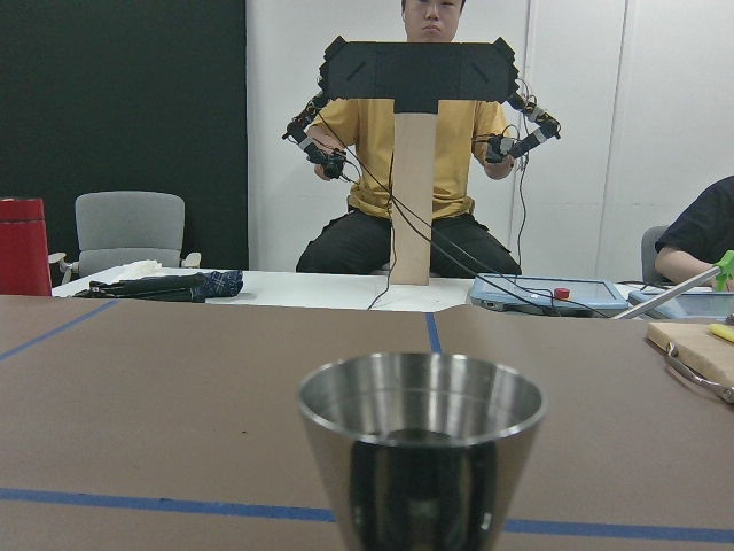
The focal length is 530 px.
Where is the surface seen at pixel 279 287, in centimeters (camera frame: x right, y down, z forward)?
(-20.1, 2.1, 121.6)

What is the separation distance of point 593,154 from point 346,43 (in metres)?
1.659

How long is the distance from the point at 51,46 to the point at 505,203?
2.083 meters

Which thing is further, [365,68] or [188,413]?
[365,68]

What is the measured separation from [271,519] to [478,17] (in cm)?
246.8

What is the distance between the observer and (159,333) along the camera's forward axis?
56.9cm

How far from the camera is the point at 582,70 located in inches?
92.77

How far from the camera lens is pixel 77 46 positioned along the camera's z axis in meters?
2.226

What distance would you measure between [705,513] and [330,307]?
0.818 meters

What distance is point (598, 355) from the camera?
533mm

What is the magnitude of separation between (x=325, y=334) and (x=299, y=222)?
2.004 meters

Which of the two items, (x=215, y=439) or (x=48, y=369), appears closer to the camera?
(x=215, y=439)

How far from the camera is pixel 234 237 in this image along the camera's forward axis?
2.397 meters

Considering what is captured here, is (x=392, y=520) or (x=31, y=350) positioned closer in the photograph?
(x=392, y=520)

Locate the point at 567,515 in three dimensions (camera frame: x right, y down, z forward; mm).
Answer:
(108, 129, 289)

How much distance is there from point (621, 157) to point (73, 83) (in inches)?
95.44

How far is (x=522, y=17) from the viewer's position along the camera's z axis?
91.33 inches

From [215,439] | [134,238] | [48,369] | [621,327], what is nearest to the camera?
[215,439]

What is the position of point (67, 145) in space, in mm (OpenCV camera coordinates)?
(-1303, -578, 2307)

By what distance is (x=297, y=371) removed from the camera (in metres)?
0.477

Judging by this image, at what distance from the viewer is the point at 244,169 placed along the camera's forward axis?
2346 millimetres

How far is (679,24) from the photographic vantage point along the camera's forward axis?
230.2 cm

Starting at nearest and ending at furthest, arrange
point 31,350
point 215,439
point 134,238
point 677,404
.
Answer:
point 215,439 < point 677,404 < point 31,350 < point 134,238
